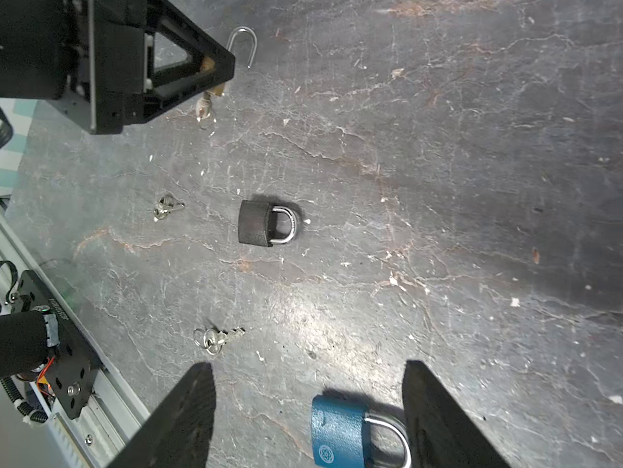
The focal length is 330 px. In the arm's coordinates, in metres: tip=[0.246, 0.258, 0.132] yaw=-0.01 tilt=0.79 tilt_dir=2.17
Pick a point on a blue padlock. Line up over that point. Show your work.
Blue padlock: pixel (340, 419)
Going straight down, the gripper lands at: (404, 316)
Gap right in the picture ≈ -0.038 m
Gap up in the picture ≈ -0.058 m
Picture right, in the arm's axes = (cos(yaw), sin(yaw)) = (cos(-0.01), sin(-0.01)) = (1.000, -0.010)
Picture up, in the arm's axes = (-sin(yaw), cos(yaw)) = (0.010, 1.000)
Move = gap right × picture right + gap up × picture up = -0.038 × (1.000, -0.010) + (-0.058) × (0.010, 1.000) = (-0.039, -0.058) m
Target = tip + move = (0.246, 0.258) + (-0.039, -0.058) = (0.207, 0.200) m
Distance to move = √((-0.039)² + (-0.058)²) = 0.070 m
Lined up before moving (within 0.02 m)? 0.070 ≥ 0.02, so no
